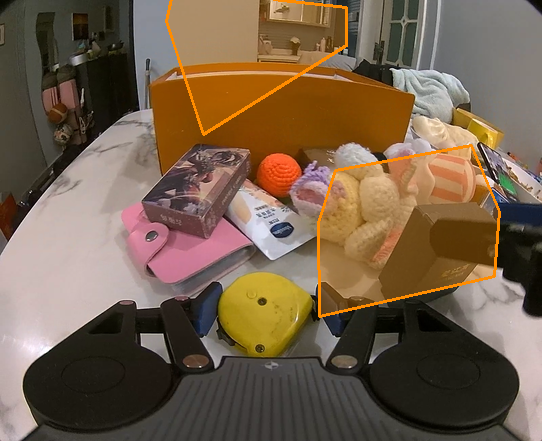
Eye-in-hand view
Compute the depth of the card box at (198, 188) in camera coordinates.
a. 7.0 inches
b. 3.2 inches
a.
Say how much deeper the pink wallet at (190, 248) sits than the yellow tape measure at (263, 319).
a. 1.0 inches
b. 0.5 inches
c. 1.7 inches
c.
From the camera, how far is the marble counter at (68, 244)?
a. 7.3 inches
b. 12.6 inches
a.
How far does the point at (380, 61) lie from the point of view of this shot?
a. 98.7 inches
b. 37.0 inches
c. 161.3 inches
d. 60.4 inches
d.
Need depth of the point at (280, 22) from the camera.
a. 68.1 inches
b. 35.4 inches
a.
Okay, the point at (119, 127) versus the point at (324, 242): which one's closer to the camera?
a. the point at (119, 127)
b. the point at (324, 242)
b.
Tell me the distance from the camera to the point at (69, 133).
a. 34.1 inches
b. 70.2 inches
b.
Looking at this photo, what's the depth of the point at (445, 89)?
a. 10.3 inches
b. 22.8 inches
b.
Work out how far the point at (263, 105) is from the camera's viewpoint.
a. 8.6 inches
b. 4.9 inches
a.
